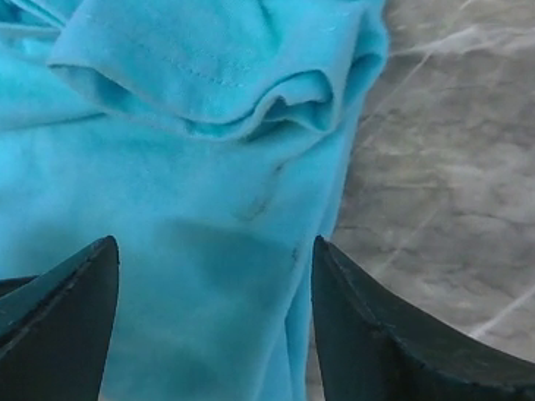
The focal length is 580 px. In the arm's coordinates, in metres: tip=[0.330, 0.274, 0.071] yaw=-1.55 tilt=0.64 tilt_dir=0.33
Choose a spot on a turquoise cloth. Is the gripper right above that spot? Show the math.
Turquoise cloth: at (96, 37)
Going straight down, the gripper lands at: (239, 215)
Offset right in the image ≈ -0.025 m
Offset up in the image ≈ 0.055 m
Image right, in the arm's axes = (cos(yaw), sin(yaw)) = (cos(-1.55), sin(-1.55)) = (0.021, -1.000)
Image up, in the arm's axes = (-sin(yaw), cos(yaw)) = (1.000, 0.021)
Move = offset right · image right + offset up · image up = -0.025 · (0.021, -1.000) + 0.055 · (1.000, 0.021) = (0.054, 0.026) m
New position = tip + move = (0.330, 0.274) + (0.054, 0.026) = (0.384, 0.300) m
Distance to move = √(0.054² + 0.026²) = 0.060 m
Lined up (within 0.02 m)? 0.060 ≥ 0.02, so no
